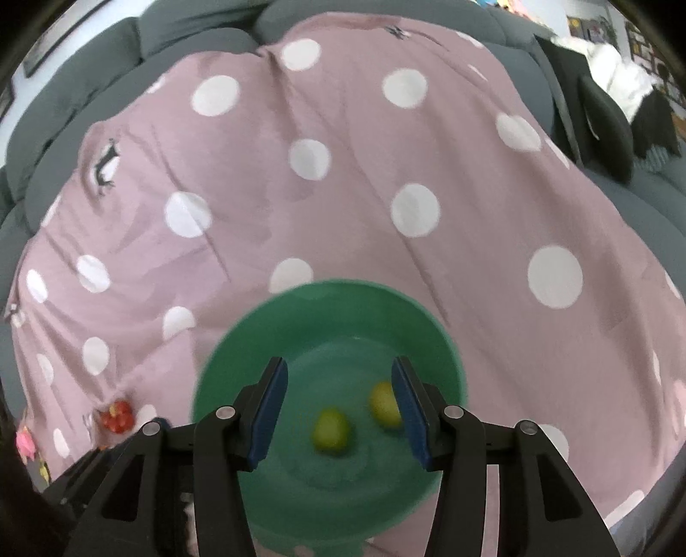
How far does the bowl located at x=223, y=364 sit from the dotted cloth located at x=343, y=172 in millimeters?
301 mm
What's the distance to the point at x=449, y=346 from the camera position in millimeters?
163 mm
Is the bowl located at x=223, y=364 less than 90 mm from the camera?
No
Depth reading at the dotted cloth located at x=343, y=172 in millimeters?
359 mm
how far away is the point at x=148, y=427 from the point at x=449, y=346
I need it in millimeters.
169 mm
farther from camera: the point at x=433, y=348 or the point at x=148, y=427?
The point at x=433, y=348
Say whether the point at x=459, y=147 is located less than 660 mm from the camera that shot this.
Yes
